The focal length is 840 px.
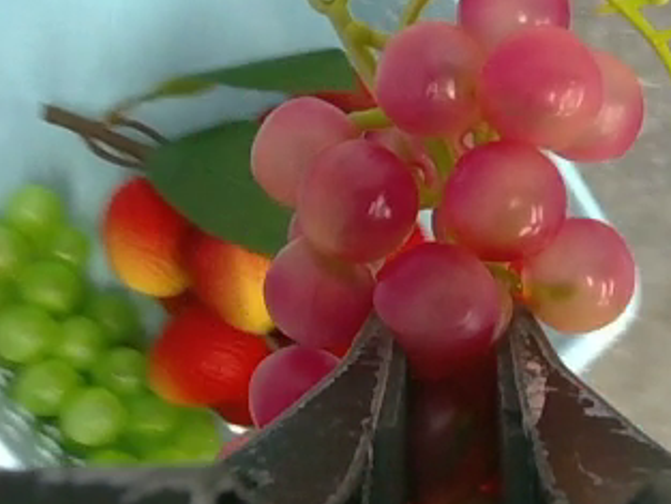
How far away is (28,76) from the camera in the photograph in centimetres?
33.3

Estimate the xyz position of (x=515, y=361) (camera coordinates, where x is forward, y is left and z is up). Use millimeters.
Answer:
(108, -23, -14)

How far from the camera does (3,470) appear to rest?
1.47 inches

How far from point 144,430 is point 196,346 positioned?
0.034 metres

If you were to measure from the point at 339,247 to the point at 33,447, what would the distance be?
0.636ft

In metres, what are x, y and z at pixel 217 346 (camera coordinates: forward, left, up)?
(0.294, 0.039, -0.031)

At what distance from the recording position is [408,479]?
0.107 metres

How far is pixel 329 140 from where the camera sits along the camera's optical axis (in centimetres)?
13.0

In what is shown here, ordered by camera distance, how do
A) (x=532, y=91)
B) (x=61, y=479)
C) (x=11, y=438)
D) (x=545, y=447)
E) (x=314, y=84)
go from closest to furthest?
(x=61, y=479) < (x=545, y=447) < (x=532, y=91) < (x=11, y=438) < (x=314, y=84)

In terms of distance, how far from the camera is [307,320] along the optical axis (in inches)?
5.19

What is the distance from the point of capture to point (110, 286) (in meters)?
0.336

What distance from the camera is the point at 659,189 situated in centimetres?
41.7

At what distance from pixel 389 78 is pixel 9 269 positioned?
213 millimetres

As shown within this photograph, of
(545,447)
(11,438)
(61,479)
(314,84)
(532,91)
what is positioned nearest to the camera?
(61,479)

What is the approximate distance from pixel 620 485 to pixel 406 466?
37 mm

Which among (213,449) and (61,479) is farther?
(213,449)

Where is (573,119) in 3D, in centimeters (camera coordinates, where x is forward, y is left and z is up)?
(11.7, -3.4, 1.9)

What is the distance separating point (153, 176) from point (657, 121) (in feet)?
0.873

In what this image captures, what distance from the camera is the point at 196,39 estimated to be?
1.150ft

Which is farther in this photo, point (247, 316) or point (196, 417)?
point (196, 417)

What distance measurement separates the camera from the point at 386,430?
0.290ft

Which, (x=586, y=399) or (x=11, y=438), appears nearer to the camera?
(x=586, y=399)

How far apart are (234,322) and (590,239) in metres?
0.170
